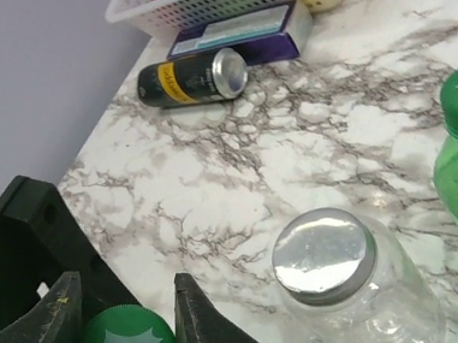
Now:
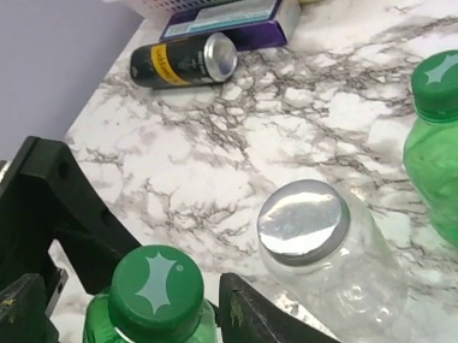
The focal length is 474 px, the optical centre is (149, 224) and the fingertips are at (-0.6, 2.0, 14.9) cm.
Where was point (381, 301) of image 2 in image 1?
[416, 334]
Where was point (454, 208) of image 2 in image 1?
out of view
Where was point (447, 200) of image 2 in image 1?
out of view
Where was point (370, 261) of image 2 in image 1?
[402, 290]
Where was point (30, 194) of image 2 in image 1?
[12, 237]
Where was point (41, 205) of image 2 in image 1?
[26, 248]
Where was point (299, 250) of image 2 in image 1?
[321, 288]
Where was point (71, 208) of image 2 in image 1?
[56, 254]
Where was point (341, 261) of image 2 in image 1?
[369, 295]
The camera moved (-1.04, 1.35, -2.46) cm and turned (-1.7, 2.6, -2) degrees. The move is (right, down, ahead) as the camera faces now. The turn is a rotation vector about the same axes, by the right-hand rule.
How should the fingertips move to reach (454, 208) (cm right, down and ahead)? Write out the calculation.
In image 1: out of view, so can't triangulate
Depth by eye ≈ 27.9 cm
Right of the camera ≈ 18.2 cm
Down from the camera ≈ -0.9 cm
Offset = (right, down, depth) − fingertips = (18.2, -0.9, 27.9) − (-0.6, 2.0, 14.9) = (18.8, -2.9, 13.0) cm
If I closed now, would that point be between the fingertips? no
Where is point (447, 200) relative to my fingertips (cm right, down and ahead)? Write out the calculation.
In image 1: out of view, so can't triangulate
Depth by eye ≈ 27.3 cm
Right of the camera ≈ 17.4 cm
Down from the camera ≈ -1.4 cm
Offset = (right, down, depth) − fingertips = (17.4, -1.4, 27.3) − (-0.6, 2.0, 14.9) = (18.0, -3.4, 12.4) cm
If I closed now, would that point be between the fingertips? no
